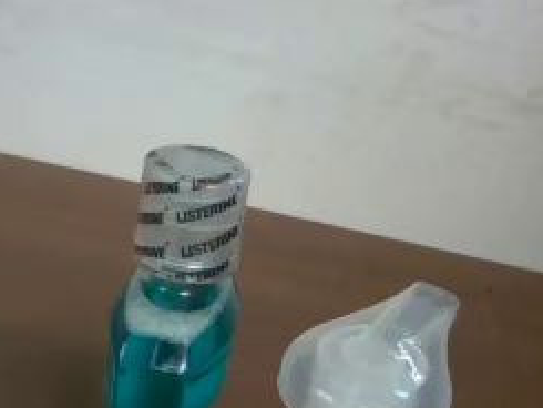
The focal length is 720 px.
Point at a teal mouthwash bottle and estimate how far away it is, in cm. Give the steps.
Position in the image: (178, 307)
Edge pixels: (106, 379), (213, 400)
Apparent span = √((213 - 106)² + (400 - 379)²) = 109 px
Actual span ≈ 3.2 cm
Depth = focal length × actual span / apparent span = 720 × 3.2 / 109 = 21.1 cm
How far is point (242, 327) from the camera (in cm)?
46.3
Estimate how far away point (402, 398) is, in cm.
15.1
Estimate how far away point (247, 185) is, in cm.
21.0
